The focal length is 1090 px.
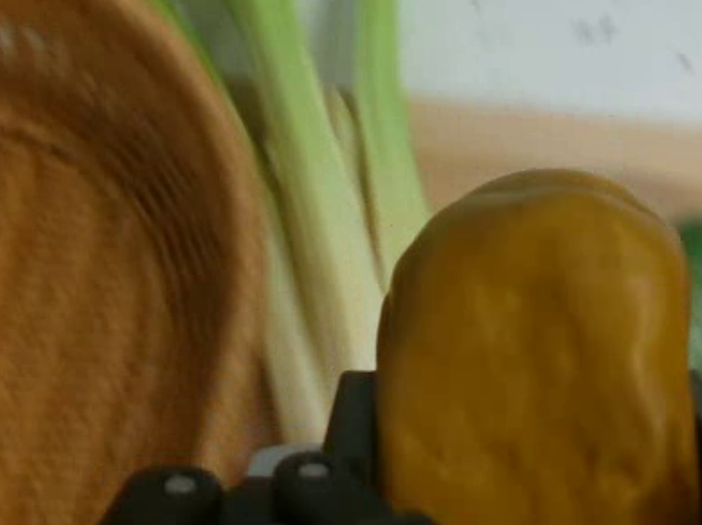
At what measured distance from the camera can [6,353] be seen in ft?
1.222

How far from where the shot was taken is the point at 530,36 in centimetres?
38.6

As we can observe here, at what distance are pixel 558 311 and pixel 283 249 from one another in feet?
0.688

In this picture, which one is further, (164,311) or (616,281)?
(164,311)

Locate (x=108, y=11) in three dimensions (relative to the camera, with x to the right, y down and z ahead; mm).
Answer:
(-77, -80, 342)

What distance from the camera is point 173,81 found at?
0.345 metres

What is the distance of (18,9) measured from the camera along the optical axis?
356 millimetres

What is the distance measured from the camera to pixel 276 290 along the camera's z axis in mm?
348

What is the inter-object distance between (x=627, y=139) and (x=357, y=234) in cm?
10.2

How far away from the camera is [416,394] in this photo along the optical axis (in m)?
0.150

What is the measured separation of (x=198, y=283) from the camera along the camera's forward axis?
14.46 inches

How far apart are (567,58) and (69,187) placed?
7.13 inches

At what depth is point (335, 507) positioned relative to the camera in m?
0.126

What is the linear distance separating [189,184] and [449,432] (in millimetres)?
229

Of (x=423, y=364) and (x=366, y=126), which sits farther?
(x=366, y=126)

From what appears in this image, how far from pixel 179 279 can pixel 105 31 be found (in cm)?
8.6

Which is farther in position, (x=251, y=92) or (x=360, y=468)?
(x=251, y=92)

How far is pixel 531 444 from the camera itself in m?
0.146

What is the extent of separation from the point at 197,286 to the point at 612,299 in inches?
9.40

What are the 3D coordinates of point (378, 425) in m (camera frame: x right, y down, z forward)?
(0.004, 0.023, 0.154)

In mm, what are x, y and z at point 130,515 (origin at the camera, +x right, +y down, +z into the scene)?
(-25, 29, 124)
